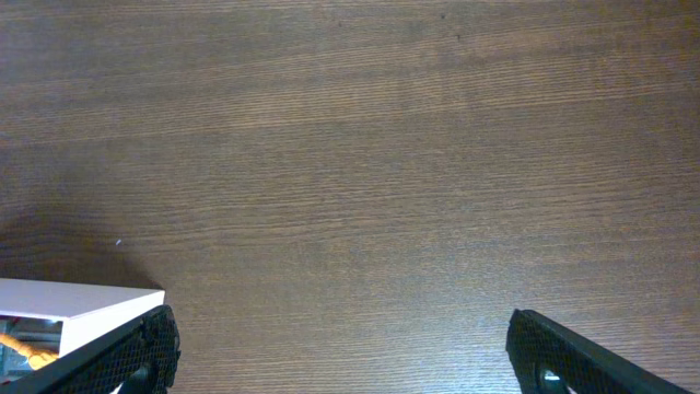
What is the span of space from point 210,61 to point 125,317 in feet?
0.75

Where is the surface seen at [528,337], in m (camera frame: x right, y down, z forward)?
(0.045, 0.035, 0.087)

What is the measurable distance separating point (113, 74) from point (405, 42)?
27.4cm

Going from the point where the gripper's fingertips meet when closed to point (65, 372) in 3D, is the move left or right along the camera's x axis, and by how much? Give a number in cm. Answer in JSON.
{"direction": "left", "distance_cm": 4.7}

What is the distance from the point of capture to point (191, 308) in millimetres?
301

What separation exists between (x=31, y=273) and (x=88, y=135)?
0.426 ft

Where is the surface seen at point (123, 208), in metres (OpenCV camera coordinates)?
(-0.198, 0.011, 0.313)

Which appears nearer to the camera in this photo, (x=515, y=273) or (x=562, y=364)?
(x=562, y=364)

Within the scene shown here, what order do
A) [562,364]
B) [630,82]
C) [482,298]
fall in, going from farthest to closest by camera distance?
[630,82], [482,298], [562,364]

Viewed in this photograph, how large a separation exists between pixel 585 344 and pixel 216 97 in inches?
12.84

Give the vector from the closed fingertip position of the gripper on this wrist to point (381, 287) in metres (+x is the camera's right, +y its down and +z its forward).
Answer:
(0.029, 0.043, 0.205)

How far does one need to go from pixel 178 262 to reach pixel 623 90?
0.42 m

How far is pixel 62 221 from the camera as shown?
31.2cm

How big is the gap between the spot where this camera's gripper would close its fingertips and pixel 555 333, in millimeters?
49

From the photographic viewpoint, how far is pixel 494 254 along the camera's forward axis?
11.88 inches

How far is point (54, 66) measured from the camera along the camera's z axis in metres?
0.33

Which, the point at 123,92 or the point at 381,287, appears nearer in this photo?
the point at 381,287

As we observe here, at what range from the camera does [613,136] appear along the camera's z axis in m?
0.31

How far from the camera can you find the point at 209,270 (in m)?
0.30

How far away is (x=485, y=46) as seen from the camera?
0.33 metres

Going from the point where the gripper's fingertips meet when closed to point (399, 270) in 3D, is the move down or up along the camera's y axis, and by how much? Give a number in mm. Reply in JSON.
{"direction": "down", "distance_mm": 29}

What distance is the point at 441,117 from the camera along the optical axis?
0.32 m

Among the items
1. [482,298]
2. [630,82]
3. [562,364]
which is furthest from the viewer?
[630,82]

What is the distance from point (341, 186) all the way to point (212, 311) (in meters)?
0.15

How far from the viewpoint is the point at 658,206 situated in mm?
305

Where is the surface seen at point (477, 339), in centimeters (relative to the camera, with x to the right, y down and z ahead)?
(10.9, 12.0, 29.3)

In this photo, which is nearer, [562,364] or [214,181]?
[562,364]
